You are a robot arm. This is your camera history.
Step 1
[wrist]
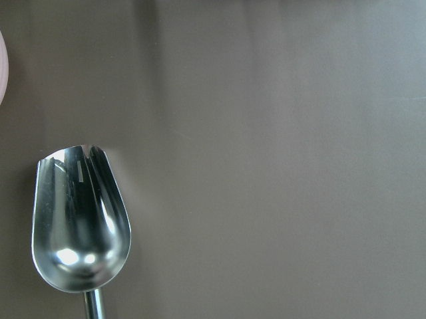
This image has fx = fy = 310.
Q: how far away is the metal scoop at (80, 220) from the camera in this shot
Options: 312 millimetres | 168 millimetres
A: 312 millimetres
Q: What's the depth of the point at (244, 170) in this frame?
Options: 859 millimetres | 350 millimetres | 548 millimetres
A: 350 millimetres
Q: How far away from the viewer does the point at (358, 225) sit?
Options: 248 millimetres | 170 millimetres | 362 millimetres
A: 362 millimetres
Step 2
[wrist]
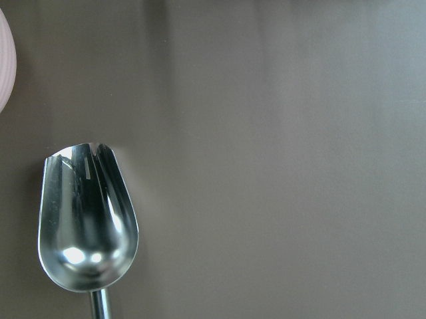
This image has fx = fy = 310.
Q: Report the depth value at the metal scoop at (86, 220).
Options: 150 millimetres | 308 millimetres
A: 308 millimetres
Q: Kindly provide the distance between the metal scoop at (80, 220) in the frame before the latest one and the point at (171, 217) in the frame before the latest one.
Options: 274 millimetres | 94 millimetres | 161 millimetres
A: 94 millimetres
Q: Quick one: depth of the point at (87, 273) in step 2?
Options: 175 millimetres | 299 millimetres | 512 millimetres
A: 299 millimetres
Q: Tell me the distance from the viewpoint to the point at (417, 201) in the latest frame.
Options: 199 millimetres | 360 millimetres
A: 360 millimetres
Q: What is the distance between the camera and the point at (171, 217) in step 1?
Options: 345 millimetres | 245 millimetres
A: 345 millimetres
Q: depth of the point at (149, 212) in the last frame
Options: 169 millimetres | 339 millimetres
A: 339 millimetres
